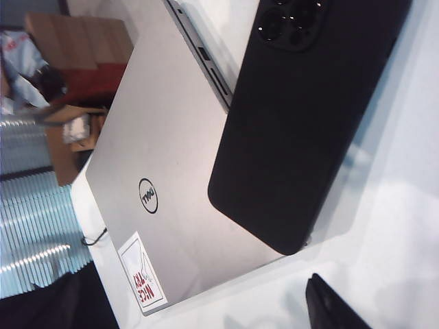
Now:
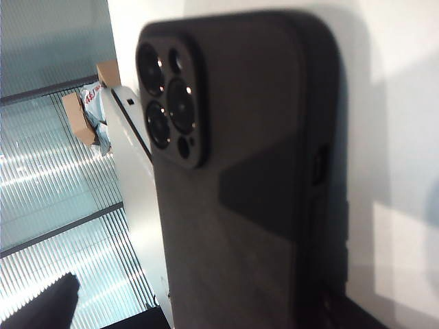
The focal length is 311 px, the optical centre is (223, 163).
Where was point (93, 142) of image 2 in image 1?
[6, 95]
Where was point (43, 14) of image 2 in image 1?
out of view
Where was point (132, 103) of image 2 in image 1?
[181, 12]
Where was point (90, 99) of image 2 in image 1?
[12, 47]
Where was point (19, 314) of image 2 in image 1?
on the gripper
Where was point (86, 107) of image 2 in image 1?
[5, 55]
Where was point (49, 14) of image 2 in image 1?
out of view
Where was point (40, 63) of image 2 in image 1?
out of view
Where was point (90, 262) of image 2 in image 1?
out of view
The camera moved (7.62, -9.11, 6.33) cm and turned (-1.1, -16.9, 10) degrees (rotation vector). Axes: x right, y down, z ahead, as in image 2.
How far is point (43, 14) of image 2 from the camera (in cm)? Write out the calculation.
Match in image 1: out of view, so can't triangulate
Estimated depth: about 221.9 cm
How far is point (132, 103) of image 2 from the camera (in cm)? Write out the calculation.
Match in image 1: (181, 12)
Lens distortion: small
Without the rotation = (181, 12) rotated by (1.1, 16.9, -10) degrees = (247, 7)
Shift in x = 247 - 132 = 115 px
Pixels from centre = 247 - 223 = 24 px
Depth = (focal length * move right - pixels from centre * move ahead) / shift = (311 * 7.62 - 24 * 6.33) / 115 = (2369.82 - 151.92) / 115 = 2217.9 / 115 = 19.3 cm
